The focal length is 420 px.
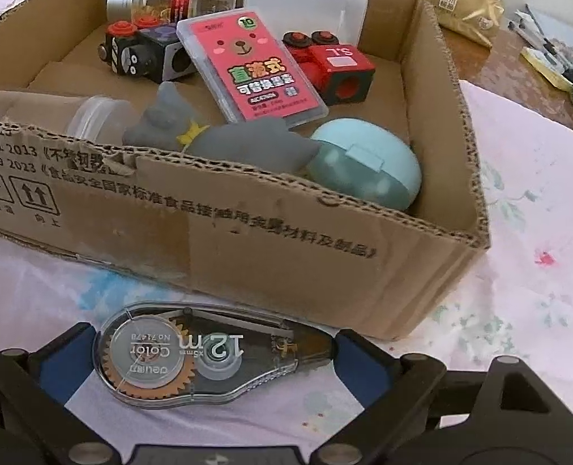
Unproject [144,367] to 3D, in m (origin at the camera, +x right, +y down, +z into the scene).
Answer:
(-0.044, 0.043, 0.122)

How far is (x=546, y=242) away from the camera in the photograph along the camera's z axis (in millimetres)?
245

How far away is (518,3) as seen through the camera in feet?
3.391

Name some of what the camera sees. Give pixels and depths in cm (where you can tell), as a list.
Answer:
- box wall [230, 236]: 13.9 cm
- clear correction tape dispenser [207, 364]
- pink case [250, 72]: 22.0 cm

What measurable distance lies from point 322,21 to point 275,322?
0.693 feet

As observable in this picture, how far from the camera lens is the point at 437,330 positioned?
0.629ft

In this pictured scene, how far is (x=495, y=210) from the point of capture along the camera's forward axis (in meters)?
0.251

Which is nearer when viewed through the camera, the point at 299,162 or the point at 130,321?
the point at 130,321

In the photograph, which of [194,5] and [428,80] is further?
[194,5]

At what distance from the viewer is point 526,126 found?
32.9 centimetres

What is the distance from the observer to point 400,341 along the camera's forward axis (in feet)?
0.602

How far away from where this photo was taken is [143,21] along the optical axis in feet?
0.771

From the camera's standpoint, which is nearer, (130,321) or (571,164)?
(130,321)

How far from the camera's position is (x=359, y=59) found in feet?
0.810

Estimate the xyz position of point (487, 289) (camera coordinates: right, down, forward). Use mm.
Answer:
(111, 31, 212)

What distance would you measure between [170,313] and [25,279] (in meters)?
0.087

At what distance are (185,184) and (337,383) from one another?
104 millimetres

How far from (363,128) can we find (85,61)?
0.190 metres
